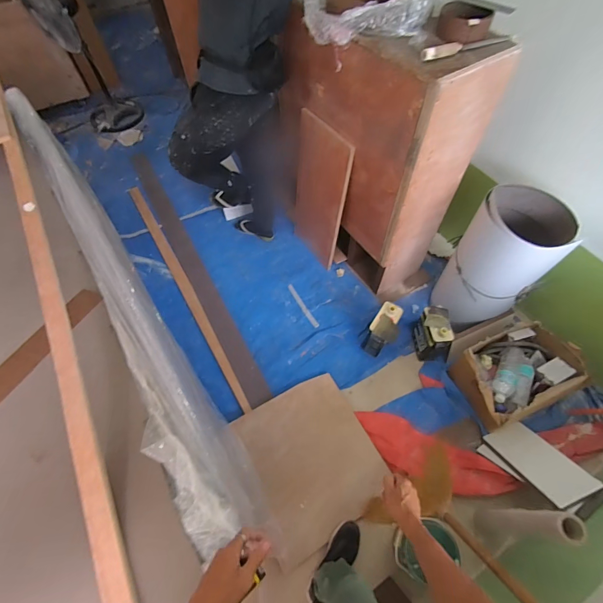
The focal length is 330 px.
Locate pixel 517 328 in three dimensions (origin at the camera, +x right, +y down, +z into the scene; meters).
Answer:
(0.957, 0.121, 1.474)

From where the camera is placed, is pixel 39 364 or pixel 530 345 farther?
pixel 530 345

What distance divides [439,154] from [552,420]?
1275mm

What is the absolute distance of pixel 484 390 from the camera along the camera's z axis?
1.299 m

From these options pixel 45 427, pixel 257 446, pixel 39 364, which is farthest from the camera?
pixel 257 446

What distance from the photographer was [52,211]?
1.486m

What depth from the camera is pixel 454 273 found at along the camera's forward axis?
1.441 meters

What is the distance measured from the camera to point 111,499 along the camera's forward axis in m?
0.686

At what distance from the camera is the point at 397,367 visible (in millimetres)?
1593

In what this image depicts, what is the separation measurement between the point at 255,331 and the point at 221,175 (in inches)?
31.73

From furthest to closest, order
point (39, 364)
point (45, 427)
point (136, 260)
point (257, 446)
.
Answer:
point (136, 260) > point (257, 446) > point (39, 364) > point (45, 427)

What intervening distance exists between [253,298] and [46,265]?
3.107 feet

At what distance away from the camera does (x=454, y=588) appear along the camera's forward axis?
0.464m

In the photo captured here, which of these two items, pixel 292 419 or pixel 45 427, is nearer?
pixel 45 427

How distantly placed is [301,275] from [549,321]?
1.334m

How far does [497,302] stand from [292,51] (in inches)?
53.26

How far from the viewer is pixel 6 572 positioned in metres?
0.640

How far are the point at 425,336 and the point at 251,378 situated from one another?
82.2 cm

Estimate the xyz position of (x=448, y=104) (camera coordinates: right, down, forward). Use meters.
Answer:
(0.421, -0.564, 0.953)

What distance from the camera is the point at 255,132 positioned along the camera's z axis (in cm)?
165.5

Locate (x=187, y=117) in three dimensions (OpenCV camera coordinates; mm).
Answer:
(-459, -740, 1333)

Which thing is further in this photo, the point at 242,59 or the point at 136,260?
the point at 136,260

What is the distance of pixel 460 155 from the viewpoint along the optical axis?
1191 mm
